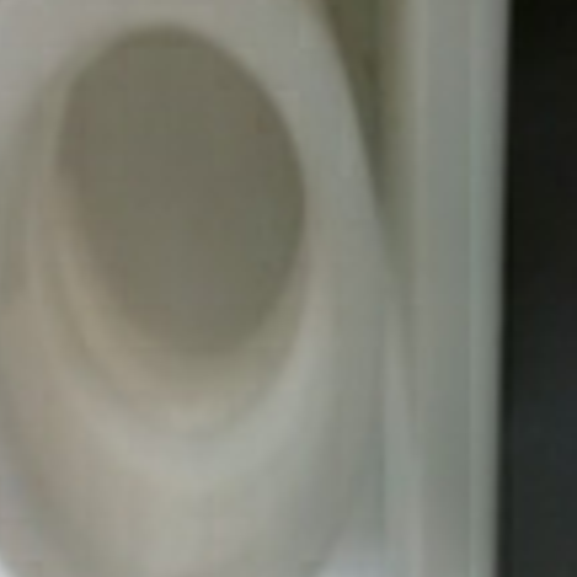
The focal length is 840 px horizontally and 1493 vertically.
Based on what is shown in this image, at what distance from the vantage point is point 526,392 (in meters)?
0.102

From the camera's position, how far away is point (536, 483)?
104 millimetres

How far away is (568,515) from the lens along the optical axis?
105 mm

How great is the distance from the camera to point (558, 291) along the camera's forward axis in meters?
0.099

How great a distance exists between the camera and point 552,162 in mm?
97

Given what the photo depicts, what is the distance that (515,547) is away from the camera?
10.5 cm

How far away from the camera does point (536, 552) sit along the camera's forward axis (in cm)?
10.6

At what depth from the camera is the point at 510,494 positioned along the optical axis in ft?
0.341
